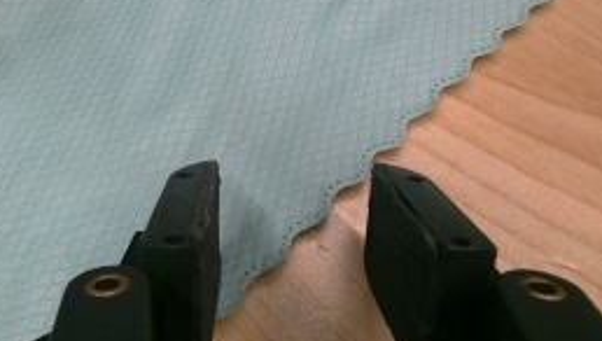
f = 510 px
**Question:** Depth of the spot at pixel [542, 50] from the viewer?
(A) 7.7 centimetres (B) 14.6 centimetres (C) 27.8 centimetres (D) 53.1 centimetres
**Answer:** B

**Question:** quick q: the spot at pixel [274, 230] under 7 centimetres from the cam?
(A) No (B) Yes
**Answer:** A

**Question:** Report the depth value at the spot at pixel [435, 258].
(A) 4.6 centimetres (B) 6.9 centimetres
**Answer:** B

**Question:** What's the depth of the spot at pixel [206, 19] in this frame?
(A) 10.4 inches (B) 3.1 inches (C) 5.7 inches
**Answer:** C

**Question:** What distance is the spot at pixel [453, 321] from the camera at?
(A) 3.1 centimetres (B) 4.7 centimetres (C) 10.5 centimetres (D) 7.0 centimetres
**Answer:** D

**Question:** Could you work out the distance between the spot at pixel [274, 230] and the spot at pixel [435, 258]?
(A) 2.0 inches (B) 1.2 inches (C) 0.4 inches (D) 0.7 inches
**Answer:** A

